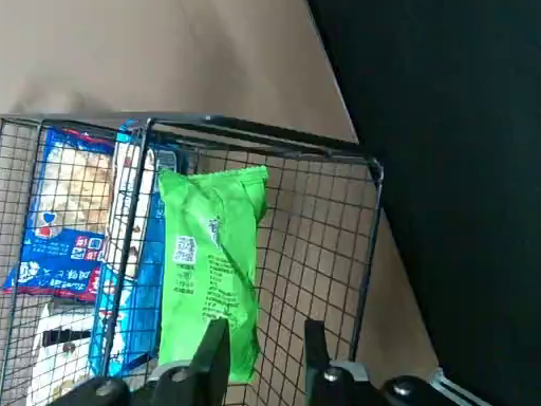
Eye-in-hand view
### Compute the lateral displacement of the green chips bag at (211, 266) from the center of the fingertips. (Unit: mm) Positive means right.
-26

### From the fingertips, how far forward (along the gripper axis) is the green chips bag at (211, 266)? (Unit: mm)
22

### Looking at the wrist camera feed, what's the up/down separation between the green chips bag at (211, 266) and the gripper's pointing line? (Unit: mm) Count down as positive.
-22

